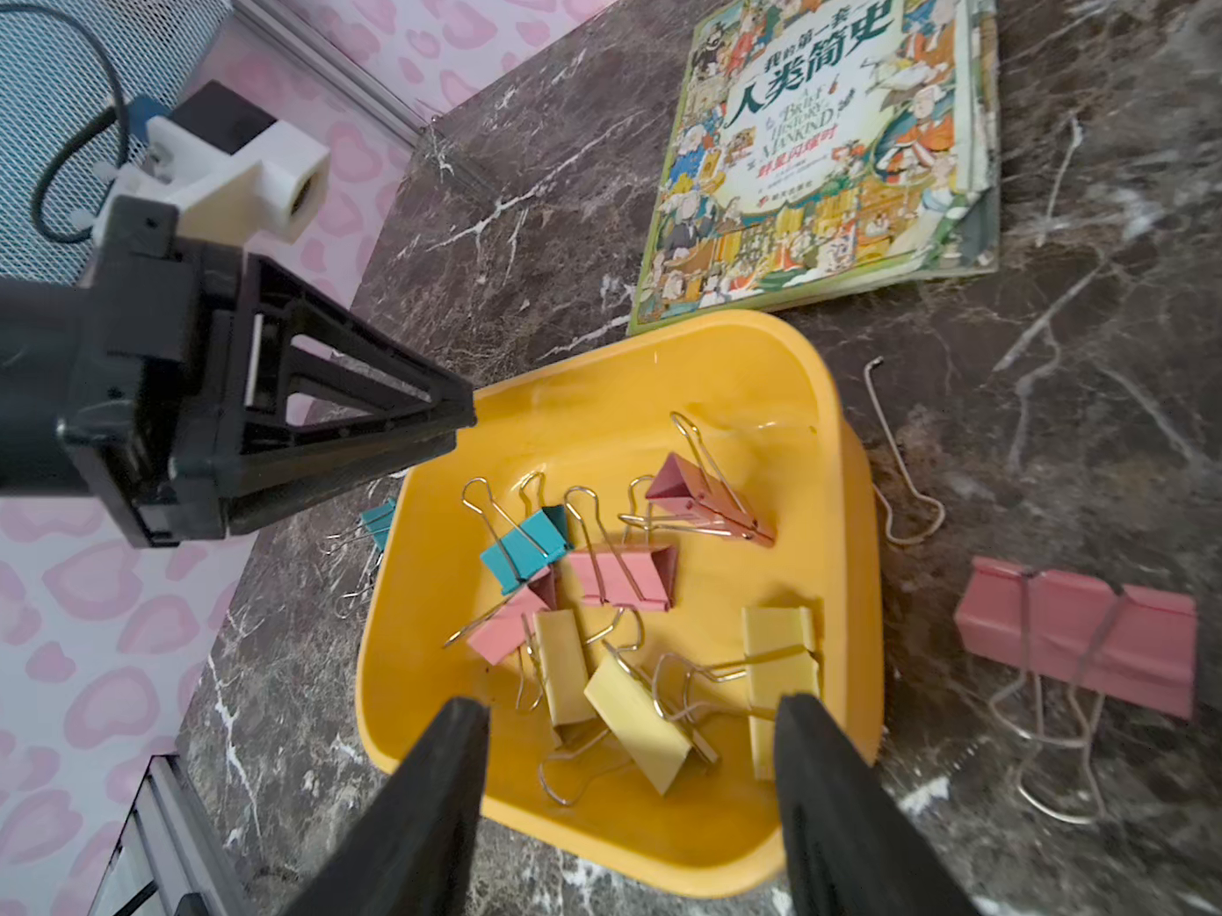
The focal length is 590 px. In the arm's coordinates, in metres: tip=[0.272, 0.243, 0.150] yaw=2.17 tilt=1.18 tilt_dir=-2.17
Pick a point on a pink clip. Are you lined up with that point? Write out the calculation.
Pink clip: at (1075, 635)
Spot straight below the gripper: (917, 772)
Offset right in the image ≈ 0.054 m
Offset up in the image ≈ 0.027 m
Image right, in the arm's axes = (cos(yaw), sin(yaw)) = (cos(2.17), sin(2.17)) = (-0.564, 0.826)
Image up, in the arm's axes = (-sin(yaw), cos(yaw)) = (-0.826, -0.564)
Move = offset right × image right + offset up × image up = 0.054 × (-0.564, 0.826) + 0.027 × (-0.826, -0.564) = (-0.053, 0.029) m
Goal = tip + move = (0.272, 0.243) + (-0.053, 0.029) = (0.219, 0.272) m
Length of the move = √((-0.053)² + 0.029²) = 0.060 m
Lined up (within 0.02 m)? 0.060 ≥ 0.02, so no
